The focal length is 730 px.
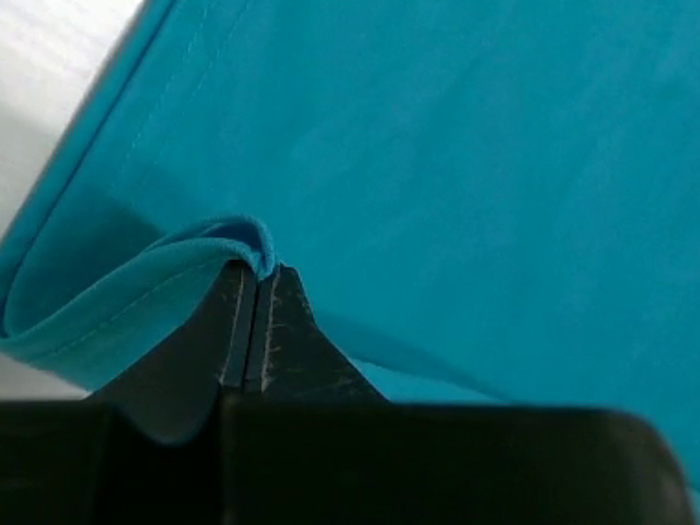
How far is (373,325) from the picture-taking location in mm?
251

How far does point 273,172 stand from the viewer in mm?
209

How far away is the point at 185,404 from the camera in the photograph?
78 millimetres

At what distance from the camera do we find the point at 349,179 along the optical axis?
0.739 feet

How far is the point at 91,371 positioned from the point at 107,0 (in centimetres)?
9.7

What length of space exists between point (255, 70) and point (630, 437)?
0.175 meters

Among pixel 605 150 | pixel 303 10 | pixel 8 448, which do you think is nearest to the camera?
pixel 8 448

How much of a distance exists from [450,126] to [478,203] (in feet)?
0.109

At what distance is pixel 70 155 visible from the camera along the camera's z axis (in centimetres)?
17.2

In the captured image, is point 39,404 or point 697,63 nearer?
point 39,404

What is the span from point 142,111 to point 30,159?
0.099 ft

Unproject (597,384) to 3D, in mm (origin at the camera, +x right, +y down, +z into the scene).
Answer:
(111, 54, 341)

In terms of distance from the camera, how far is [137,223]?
189 mm

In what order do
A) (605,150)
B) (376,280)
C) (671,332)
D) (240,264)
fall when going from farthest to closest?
(671,332) > (605,150) > (376,280) > (240,264)

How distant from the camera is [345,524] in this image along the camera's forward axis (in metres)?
0.031

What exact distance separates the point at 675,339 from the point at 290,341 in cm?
31.4

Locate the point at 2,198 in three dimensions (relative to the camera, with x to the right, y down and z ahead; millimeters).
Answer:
(-83, -15, 165)

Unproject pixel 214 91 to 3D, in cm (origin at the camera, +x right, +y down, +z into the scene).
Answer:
(-3.7, -4.6, 19.0)

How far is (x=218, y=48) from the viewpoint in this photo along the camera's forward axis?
0.186 metres

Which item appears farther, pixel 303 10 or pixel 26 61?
pixel 303 10

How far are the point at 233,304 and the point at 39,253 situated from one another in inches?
3.33

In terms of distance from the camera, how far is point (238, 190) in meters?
0.204

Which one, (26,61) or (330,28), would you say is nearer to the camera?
(26,61)
